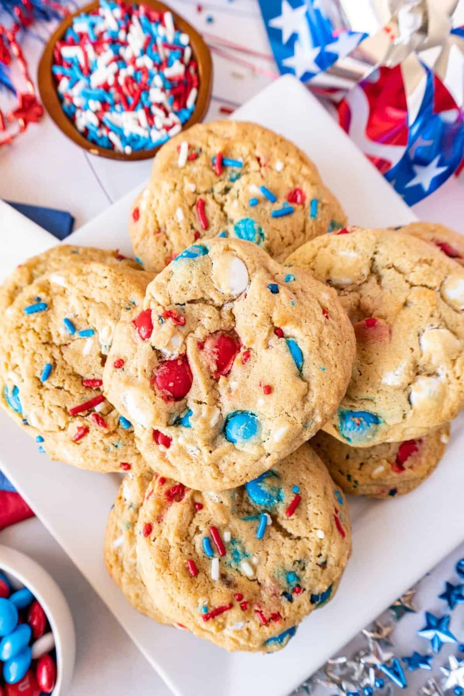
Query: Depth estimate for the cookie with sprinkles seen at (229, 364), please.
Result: Looks like 29 centimeters.
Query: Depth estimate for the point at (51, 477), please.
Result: Looks like 36 centimeters.
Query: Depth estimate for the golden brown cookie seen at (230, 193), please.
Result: Looks like 35 centimeters.
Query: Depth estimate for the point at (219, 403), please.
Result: Looks like 28 centimeters.
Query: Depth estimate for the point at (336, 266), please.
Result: Looks like 31 centimeters.
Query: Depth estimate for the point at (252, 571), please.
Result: Looks like 32 centimeters.
